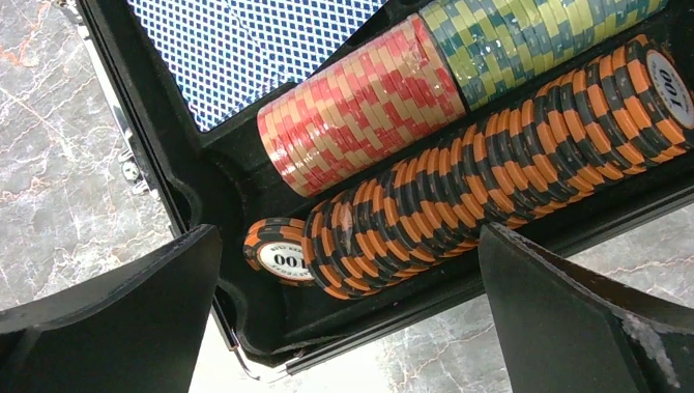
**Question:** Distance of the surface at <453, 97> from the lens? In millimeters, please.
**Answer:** Approximately 143 mm.

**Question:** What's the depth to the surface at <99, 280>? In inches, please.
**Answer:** Its depth is about 3.8 in.

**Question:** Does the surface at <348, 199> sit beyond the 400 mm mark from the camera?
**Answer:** no

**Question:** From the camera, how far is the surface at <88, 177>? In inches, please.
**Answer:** Looks like 9.5 in.

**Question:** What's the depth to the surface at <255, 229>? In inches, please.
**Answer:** It's roughly 6.9 in from the lens.

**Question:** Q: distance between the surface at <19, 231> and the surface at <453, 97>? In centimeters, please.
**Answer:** The distance is about 25.4 cm.

